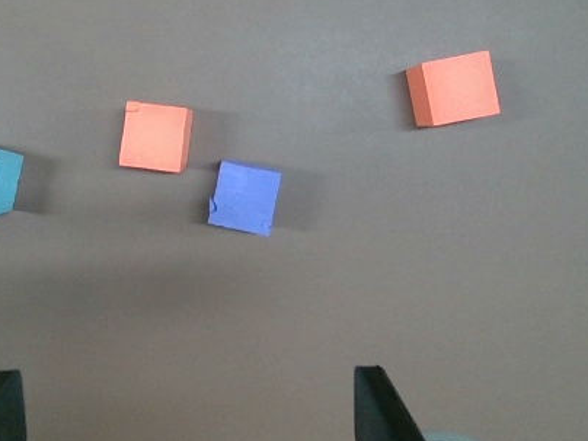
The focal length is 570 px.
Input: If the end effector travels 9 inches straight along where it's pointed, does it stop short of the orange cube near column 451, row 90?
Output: Yes.
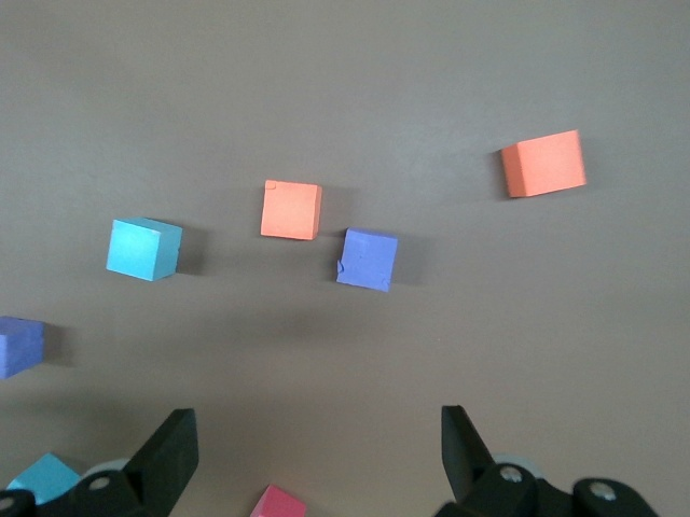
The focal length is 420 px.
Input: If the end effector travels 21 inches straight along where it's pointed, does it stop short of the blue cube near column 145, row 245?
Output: No.
